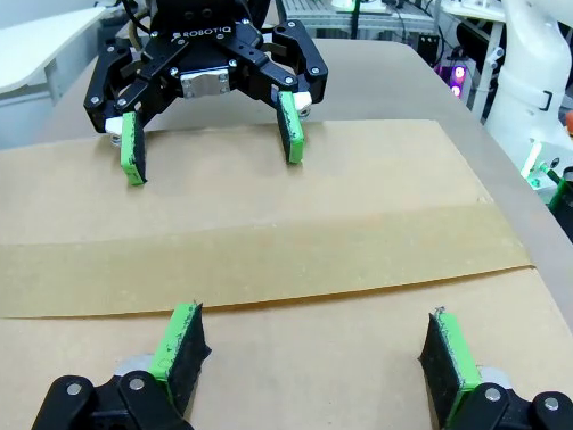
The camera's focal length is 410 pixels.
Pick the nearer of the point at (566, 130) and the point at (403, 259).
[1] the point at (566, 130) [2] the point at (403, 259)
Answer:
[2]
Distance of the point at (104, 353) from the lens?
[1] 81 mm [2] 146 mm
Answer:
[2]
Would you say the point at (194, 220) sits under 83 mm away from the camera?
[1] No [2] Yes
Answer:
[1]
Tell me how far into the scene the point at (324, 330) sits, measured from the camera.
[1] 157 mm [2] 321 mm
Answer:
[1]
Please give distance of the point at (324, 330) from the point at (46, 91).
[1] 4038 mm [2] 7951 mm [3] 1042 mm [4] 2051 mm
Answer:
[3]
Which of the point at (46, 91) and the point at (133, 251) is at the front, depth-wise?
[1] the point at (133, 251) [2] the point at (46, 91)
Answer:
[1]
